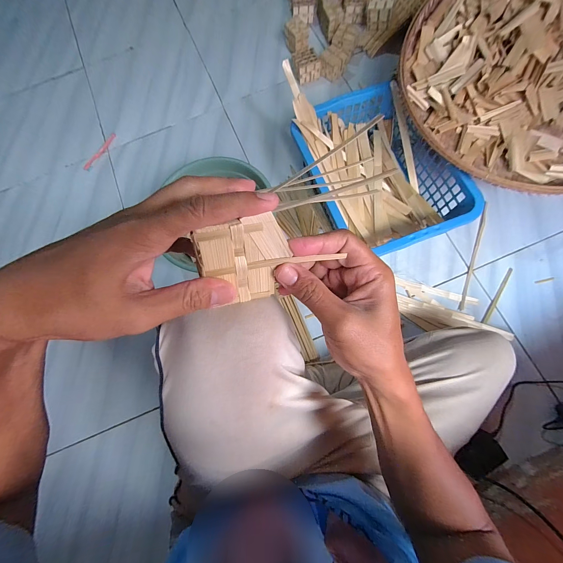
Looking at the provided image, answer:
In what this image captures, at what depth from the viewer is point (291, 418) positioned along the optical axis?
0.961 ft

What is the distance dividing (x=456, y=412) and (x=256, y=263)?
19.22 inches

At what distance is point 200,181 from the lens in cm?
18.5

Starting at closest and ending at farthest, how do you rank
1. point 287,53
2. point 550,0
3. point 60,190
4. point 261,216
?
point 261,216, point 550,0, point 60,190, point 287,53

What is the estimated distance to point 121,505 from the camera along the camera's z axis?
0.570 meters

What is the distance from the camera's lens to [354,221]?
0.603m

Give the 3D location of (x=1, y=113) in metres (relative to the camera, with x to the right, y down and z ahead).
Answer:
(-0.885, -0.530, 0.806)

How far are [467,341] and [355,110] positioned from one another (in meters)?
0.603

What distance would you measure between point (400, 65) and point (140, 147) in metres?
0.732

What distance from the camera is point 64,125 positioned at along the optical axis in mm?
793

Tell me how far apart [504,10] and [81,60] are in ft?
3.965

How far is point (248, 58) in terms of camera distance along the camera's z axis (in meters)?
0.846

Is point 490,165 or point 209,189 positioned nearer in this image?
point 209,189

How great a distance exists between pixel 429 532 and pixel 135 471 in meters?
0.610

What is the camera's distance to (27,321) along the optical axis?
137mm

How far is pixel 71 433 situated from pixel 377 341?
0.789m

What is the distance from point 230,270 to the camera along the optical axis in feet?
0.604

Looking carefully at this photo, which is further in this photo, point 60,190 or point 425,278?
point 60,190

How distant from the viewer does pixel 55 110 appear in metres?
0.808

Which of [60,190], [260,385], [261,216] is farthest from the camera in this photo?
[60,190]

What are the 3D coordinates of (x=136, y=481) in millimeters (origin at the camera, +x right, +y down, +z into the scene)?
(-333, 457, 585)

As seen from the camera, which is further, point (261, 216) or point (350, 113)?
point (350, 113)

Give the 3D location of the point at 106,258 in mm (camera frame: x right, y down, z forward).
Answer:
(-99, -13, 144)
